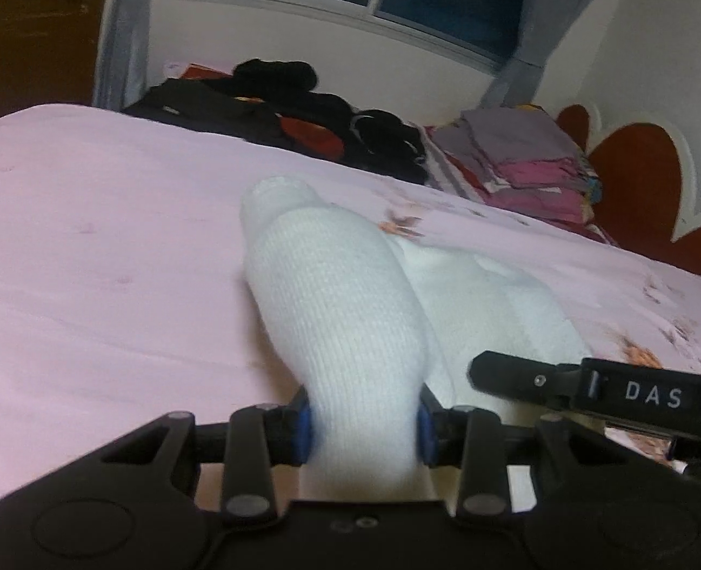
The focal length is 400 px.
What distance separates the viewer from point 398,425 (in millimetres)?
123

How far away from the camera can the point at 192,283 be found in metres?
0.30

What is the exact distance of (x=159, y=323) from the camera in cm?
26.1

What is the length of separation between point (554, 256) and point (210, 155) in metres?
0.51

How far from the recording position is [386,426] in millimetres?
122

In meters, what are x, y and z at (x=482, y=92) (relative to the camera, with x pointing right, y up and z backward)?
(0.692, 1.030, -1.878)

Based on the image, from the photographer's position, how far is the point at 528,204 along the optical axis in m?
1.42

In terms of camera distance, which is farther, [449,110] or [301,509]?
[449,110]

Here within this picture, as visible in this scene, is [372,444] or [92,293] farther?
[92,293]

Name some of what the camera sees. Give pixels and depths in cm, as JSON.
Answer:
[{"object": "ribbed white sock", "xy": [335, 296], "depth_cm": 15.3}, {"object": "pink bed sheet", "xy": [80, 230], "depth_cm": 29.1}]

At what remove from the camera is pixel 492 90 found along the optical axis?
6.059 feet

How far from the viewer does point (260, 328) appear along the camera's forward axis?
0.952 ft

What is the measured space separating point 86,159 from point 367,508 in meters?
0.46

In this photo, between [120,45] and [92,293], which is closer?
[92,293]

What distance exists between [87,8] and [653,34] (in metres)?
2.73

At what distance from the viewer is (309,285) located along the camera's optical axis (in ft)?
0.52

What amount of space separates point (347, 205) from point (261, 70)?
1135 mm

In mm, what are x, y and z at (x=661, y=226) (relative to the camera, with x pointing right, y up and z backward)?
(1257, 246, -1260)
